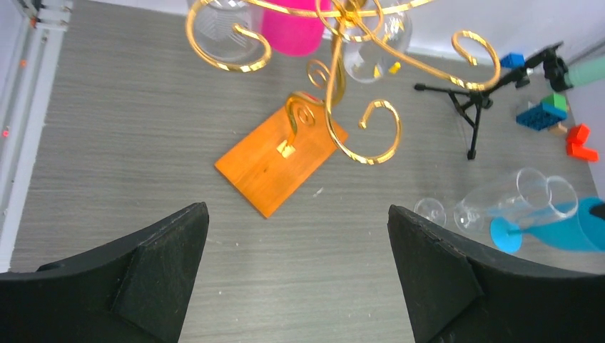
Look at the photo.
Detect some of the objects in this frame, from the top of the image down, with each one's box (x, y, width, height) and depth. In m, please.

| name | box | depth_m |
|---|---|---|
| pink cup | [261, 0, 70, 56] | 0.363 |
| white metal frame | [0, 0, 73, 272] | 0.462 |
| gold wire glass rack | [185, 0, 316, 217] | 0.510 |
| clear wine glass | [343, 0, 69, 83] | 0.372 |
| black tripod | [414, 41, 154, 119] | 0.477 |
| blue toy block | [500, 53, 25, 16] | 0.750 |
| green cylinder | [564, 56, 41, 31] | 0.469 |
| green toy block | [541, 93, 26, 19] | 0.664 |
| blue toy block | [516, 103, 51, 28] | 0.665 |
| red toy block | [566, 124, 24, 21] | 0.714 |
| red toy block | [566, 143, 33, 19] | 0.710 |
| clear wine glass | [415, 167, 136, 67] | 0.410 |

